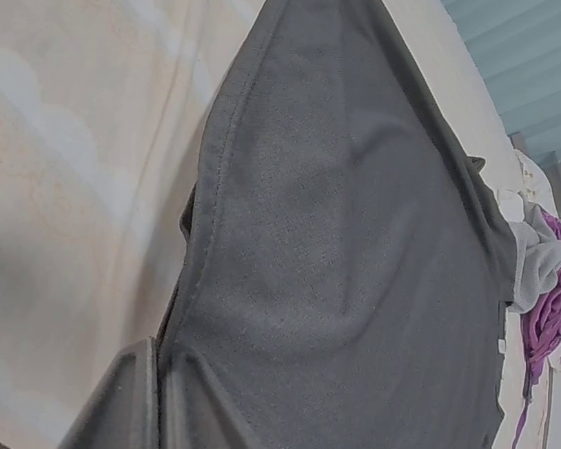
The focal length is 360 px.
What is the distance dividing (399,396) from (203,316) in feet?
0.609

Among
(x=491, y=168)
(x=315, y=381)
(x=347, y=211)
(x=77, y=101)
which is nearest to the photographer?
(x=77, y=101)

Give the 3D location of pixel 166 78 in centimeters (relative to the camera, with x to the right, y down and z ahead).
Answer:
(-4.7, -6.2, 14.0)

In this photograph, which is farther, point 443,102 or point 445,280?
point 443,102

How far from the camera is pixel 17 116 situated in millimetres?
90

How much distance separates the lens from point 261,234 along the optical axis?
6.45 inches

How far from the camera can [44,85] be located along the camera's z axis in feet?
0.320

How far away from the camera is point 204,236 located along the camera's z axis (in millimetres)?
131

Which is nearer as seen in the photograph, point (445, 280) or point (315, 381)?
point (315, 381)

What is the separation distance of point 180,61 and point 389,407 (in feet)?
0.814

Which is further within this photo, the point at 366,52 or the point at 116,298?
the point at 366,52

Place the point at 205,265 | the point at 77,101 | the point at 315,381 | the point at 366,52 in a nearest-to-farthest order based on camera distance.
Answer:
the point at 77,101 < the point at 205,265 < the point at 315,381 < the point at 366,52

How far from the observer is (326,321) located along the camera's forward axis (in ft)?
0.620

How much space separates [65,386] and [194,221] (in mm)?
74

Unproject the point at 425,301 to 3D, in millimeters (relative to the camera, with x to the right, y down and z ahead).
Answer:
(122, 64, 305)

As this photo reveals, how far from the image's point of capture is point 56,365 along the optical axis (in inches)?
3.80

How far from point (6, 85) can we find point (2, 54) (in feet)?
0.041

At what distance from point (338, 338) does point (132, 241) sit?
0.126 m

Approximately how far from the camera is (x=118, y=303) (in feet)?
0.370

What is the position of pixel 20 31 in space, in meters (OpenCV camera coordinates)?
(-0.088, -0.068, 0.091)

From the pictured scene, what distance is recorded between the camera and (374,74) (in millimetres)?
316

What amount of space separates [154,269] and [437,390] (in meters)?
0.286

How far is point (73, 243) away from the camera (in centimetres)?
10.2
